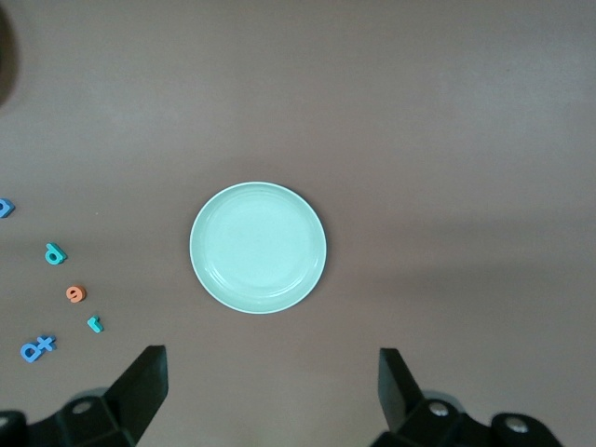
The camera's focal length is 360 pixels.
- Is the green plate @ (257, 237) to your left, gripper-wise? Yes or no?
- yes
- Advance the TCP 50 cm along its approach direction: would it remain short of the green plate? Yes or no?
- no
